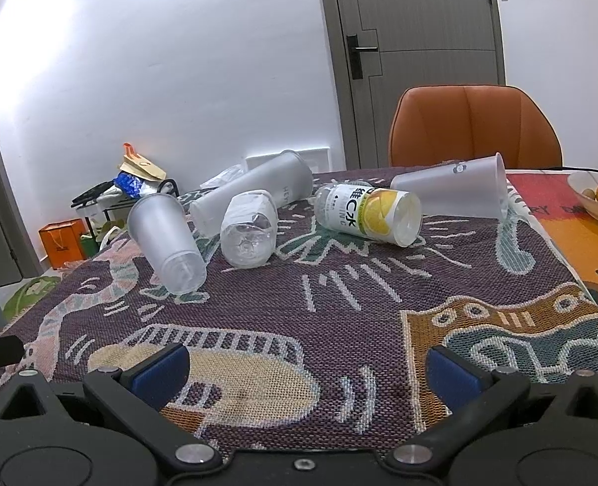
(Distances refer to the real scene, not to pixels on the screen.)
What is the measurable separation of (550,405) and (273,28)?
1956 mm

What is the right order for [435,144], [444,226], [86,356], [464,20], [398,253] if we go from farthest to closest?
[464,20], [435,144], [444,226], [398,253], [86,356]

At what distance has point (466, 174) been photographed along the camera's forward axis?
41.4cm

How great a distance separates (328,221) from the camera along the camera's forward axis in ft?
1.49

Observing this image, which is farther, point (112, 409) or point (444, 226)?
point (444, 226)

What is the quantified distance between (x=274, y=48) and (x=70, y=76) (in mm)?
1363

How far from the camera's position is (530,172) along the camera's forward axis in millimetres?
629

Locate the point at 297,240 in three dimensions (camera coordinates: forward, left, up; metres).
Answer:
(0.471, 0.002, 0.004)

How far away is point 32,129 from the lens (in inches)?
82.08

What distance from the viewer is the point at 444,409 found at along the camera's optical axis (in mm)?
212

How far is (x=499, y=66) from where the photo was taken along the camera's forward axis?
5.016 feet

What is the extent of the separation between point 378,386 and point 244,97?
1.85 metres

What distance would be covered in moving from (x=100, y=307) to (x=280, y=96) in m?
1.65

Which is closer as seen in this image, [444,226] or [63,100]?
[444,226]

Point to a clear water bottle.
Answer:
[248,229]

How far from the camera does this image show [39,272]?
7.861 feet

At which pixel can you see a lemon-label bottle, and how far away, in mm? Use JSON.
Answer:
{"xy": [368, 213], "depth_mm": 404}

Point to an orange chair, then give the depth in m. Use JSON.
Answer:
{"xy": [473, 127], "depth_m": 0.868}

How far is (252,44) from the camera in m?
1.71

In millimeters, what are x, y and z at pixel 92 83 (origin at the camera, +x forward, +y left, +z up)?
(1904, 1285, 1004)
